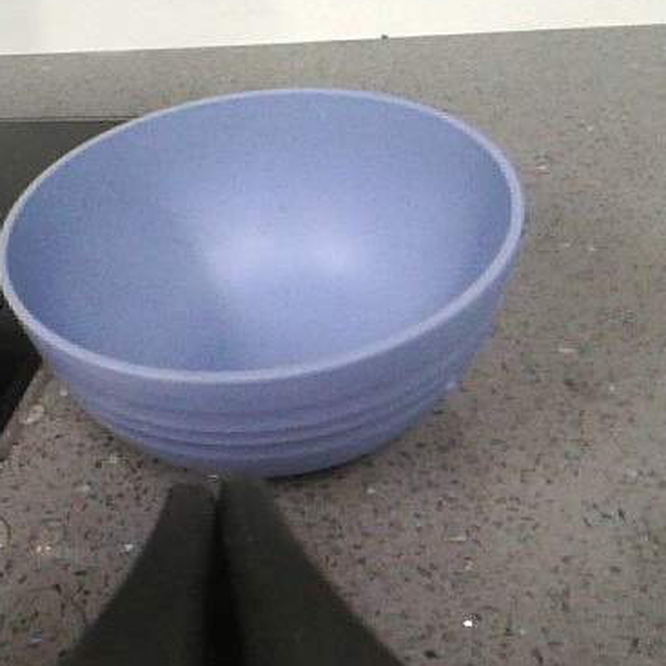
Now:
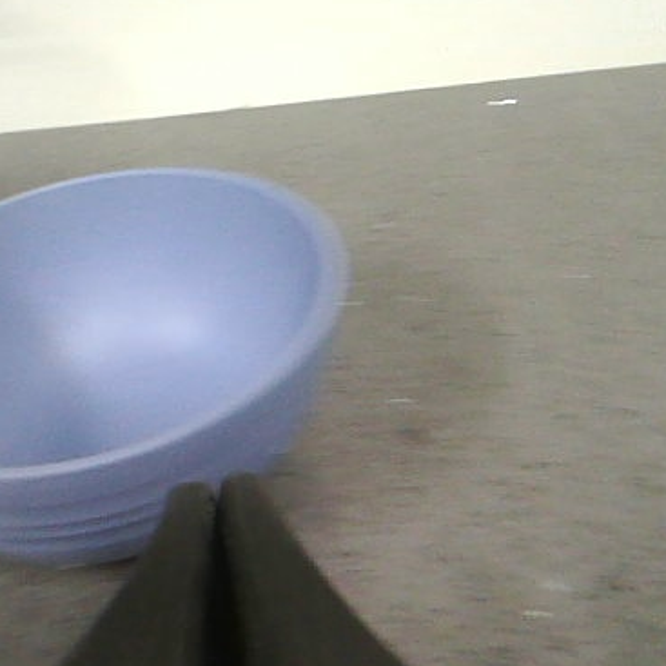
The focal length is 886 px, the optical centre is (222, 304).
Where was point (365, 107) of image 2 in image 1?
[522, 44]
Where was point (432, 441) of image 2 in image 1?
[601, 395]
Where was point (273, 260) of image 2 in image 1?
[444, 192]
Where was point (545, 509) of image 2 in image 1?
out of view
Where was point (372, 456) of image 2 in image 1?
[535, 404]
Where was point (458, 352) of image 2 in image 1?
[628, 306]
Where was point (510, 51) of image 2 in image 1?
out of view
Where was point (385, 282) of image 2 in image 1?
[546, 227]
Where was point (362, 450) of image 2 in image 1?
[523, 397]
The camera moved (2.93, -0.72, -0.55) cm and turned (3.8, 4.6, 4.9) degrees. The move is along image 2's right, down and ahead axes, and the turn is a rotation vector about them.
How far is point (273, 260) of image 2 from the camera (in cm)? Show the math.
In image 1: (444, 192)
Lens distortion: small
Corrected for the turn = (444, 192) rotated by (-3.8, -4.6, -4.9) degrees = (361, 237)
Parallax in x = 361 - 273 = 88 px
Pixels from centre = 361 - 222 = 139 px
Depth = (focal length * move right - pixels from centre * move ahead) / parallax = (886 * 2.93 - 139 * (-0.55)) / 88 = (2595.98 - (-76.45)) / 88 = 2672.43 / 88 = 30.4 cm
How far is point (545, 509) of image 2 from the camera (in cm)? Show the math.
In image 1: out of view, so can't triangulate
Depth by eye: about 26.3 cm
